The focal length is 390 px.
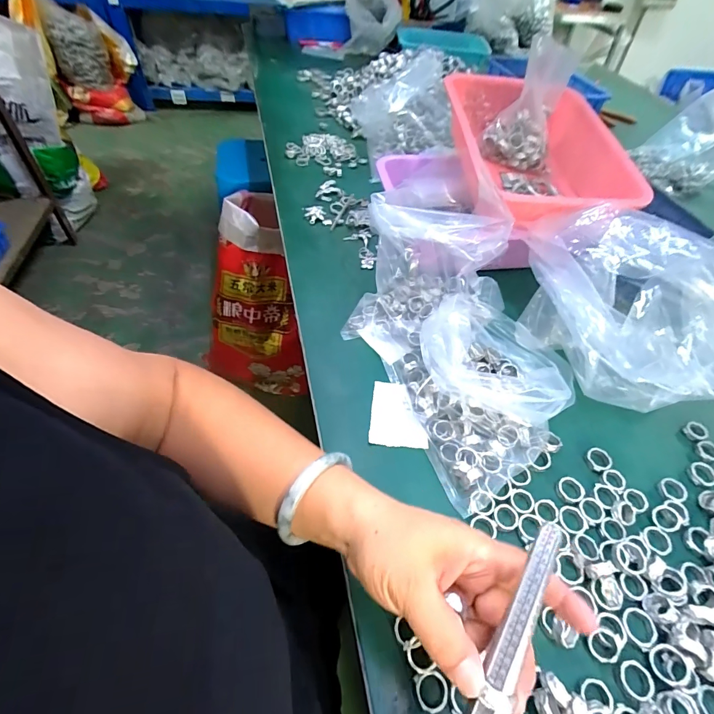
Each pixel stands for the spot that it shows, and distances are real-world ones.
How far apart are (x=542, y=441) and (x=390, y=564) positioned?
216 millimetres

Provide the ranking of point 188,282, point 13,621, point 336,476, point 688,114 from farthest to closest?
point 188,282 → point 688,114 → point 336,476 → point 13,621

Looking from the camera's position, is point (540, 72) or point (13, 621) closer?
point (13, 621)

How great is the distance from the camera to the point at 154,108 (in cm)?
230.8

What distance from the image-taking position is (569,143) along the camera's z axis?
2.009 ft

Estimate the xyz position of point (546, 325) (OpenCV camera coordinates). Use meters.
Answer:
(0.233, -0.039, 0.457)

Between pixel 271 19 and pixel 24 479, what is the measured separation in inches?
53.30

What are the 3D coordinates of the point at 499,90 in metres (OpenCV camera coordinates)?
(0.229, -0.421, 0.591)

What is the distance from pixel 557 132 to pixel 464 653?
0.720 m

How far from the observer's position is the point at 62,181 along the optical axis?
1.427 m

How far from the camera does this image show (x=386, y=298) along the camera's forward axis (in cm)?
46.5

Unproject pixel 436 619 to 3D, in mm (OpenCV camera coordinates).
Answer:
(41, 132, 196)

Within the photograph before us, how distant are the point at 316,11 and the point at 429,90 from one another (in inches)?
22.32

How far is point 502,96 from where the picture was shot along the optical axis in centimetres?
60.9

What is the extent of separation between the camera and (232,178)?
3.798ft

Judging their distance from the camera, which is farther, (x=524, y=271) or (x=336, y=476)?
(x=524, y=271)

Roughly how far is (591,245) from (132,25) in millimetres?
2443

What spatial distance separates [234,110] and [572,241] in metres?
2.470

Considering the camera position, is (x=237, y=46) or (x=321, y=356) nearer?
(x=321, y=356)

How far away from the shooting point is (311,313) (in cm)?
47.6

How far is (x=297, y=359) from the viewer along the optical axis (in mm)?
1142

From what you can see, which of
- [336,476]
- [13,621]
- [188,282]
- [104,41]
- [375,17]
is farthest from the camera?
[104,41]

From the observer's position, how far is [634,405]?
387 mm
